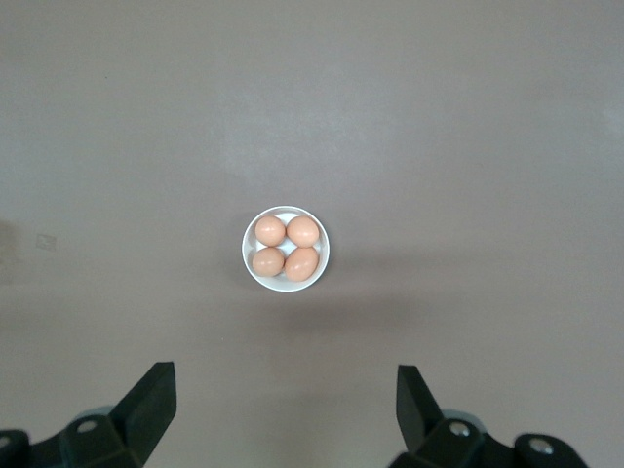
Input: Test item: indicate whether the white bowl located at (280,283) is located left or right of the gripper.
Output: left
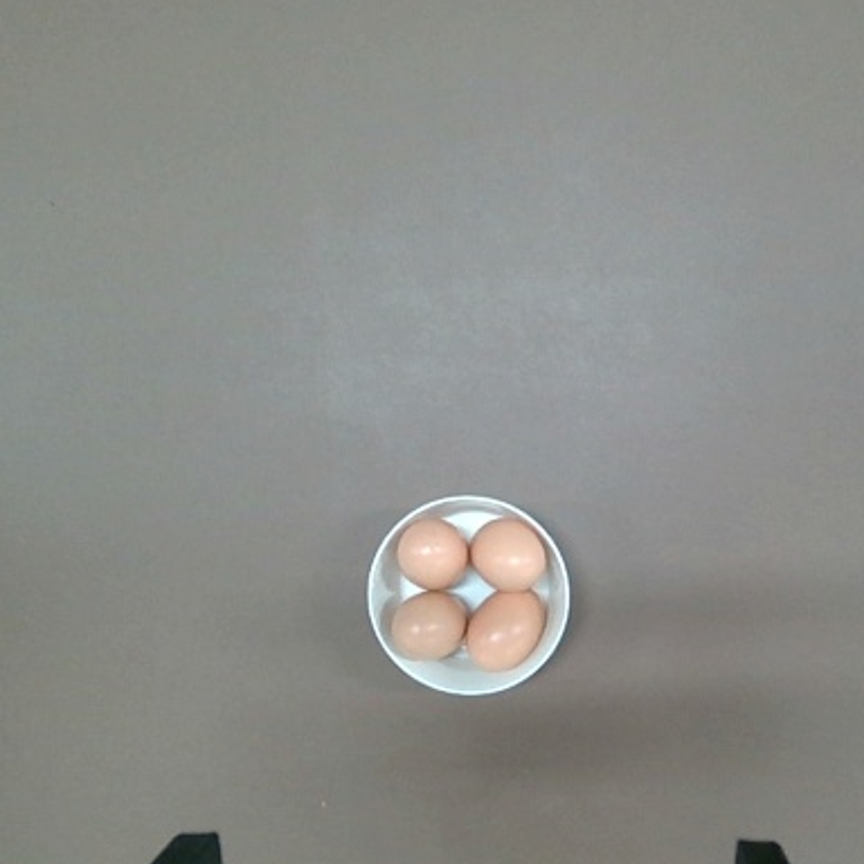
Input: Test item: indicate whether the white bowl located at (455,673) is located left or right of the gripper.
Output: left
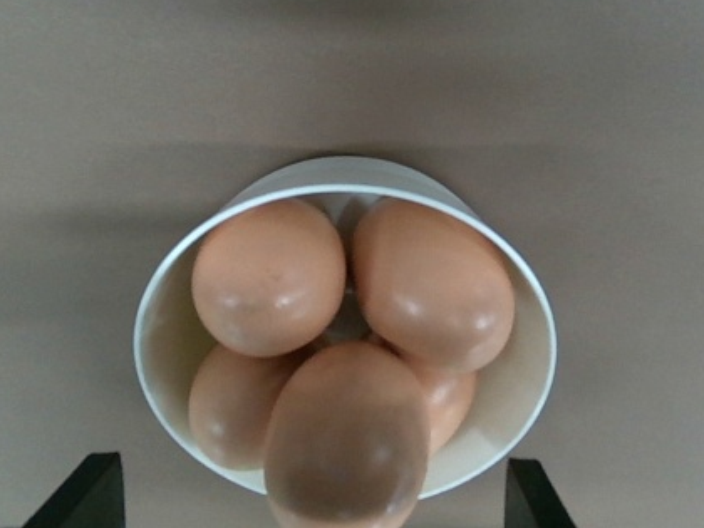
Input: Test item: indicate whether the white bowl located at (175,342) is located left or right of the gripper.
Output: left
